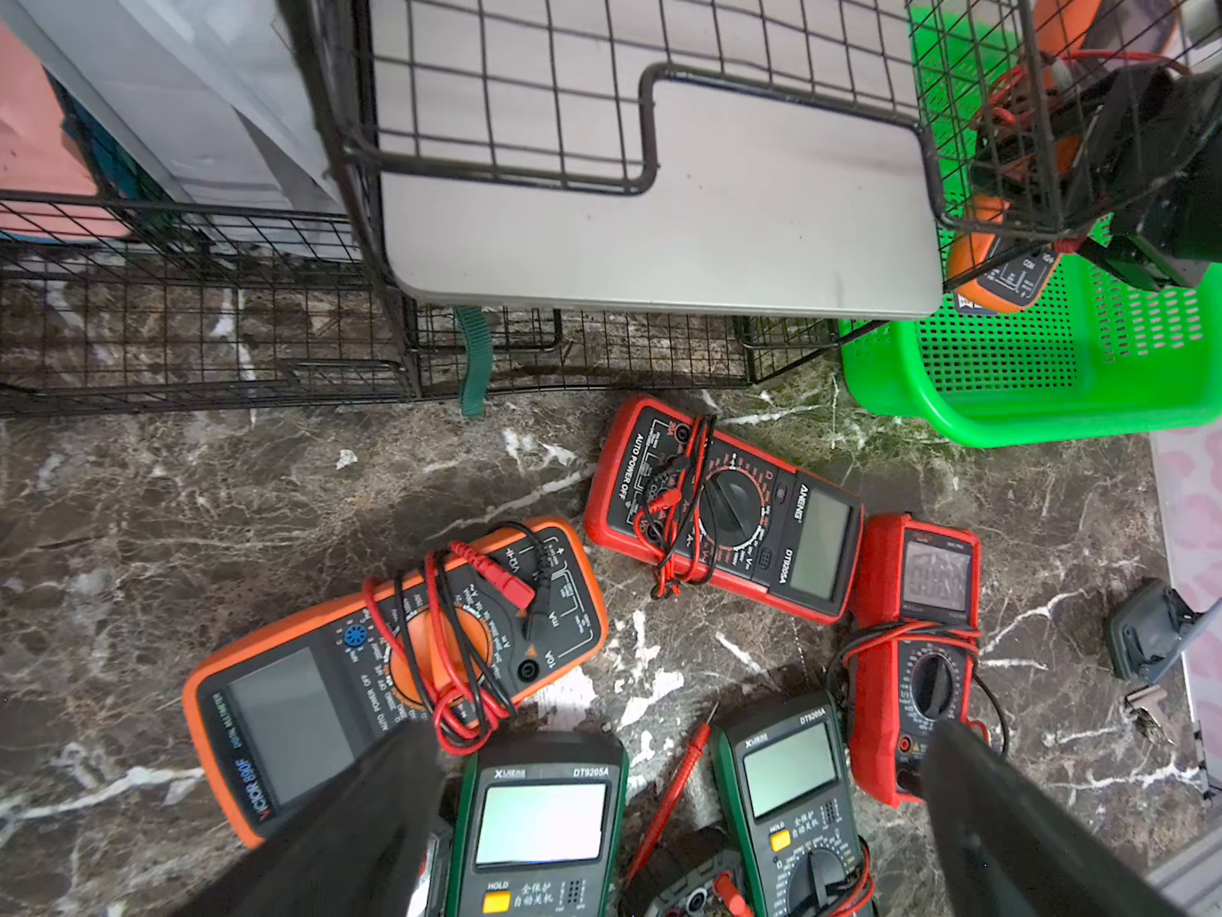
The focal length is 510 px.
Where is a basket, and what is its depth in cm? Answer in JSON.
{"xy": [1112, 361], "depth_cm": 49.5}
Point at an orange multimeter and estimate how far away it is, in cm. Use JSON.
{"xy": [308, 689], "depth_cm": 22.2}
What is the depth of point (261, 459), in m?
0.258
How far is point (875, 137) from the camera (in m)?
0.211
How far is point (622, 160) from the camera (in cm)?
15.8
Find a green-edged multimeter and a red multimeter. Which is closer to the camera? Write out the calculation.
Green-edged multimeter: pixel (541, 800), depth ≈ 26.7 cm
Red multimeter: pixel (690, 491), depth ≈ 30.3 cm
Compare the depths: 26.7 < 30.3
Closer to the camera: green-edged multimeter
